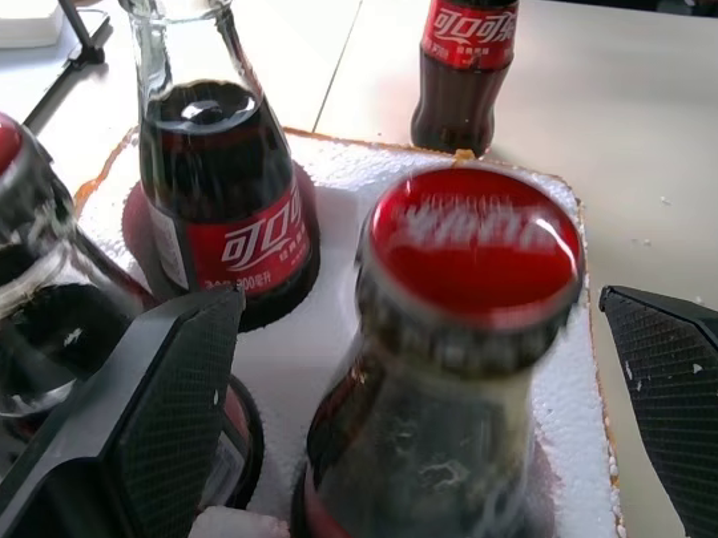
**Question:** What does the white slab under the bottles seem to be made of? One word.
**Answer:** styrofoam

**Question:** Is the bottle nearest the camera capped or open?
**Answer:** capped

**Question:** Pixel x=269, y=114 farther than pixel x=455, y=358 by (m)? Roughly is fine.
**Answer:** 0.09

**Question:** I need to know if pixel x=548, y=536 is closer than 0.2 m to the camera. Return a boolean.
**Answer:** true

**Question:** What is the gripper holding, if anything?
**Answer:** The gripper is open and doesn't appear to be holding anything.

**Question:** Give me the range from the camera to the front-middle bottle at pixel x=462, y=342. (in m) Roughly is fine.
**Answer:** 0.07

